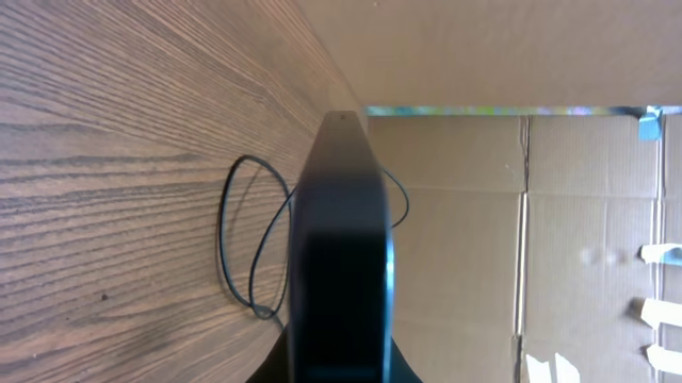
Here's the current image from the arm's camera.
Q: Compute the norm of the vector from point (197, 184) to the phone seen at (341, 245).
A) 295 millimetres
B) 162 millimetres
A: A
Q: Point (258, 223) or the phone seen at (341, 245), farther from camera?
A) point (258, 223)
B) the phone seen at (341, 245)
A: A
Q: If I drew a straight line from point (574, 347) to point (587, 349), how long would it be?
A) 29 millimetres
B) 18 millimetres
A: A
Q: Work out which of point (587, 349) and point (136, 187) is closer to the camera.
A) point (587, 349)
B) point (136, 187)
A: B
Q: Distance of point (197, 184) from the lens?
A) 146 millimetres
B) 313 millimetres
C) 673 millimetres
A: B
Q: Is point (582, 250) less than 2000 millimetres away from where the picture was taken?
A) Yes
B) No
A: A
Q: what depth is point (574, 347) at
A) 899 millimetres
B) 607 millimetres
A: A
